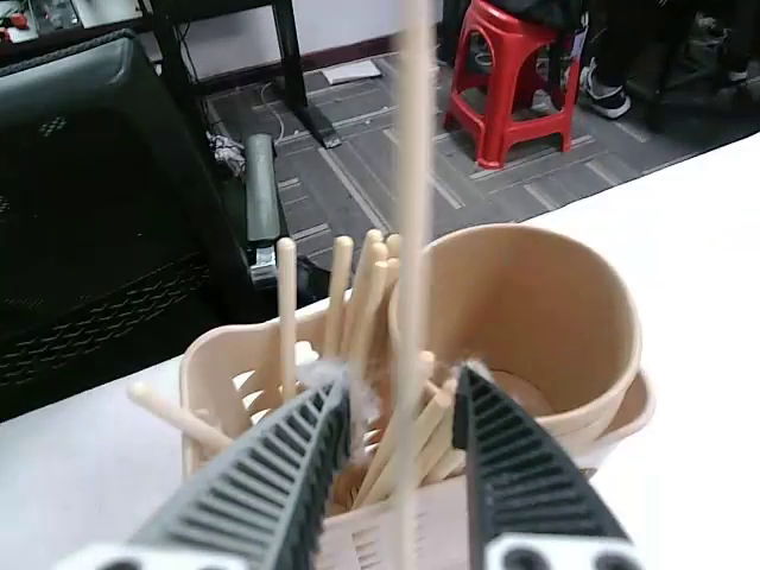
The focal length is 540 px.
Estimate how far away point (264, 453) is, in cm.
9.5
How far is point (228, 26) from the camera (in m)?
1.782
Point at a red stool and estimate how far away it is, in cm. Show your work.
Position in the image: (513, 40)
Edges: (501, 168), (527, 23)
Apparent span = √((527 - 501)² + (168 - 23)²) = 147 px
Physical span ≈ 38.5 cm
Depth = focal length · physical span / apparent span = 540 · 38.5 / 147 = 141.4 cm
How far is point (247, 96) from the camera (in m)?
1.827
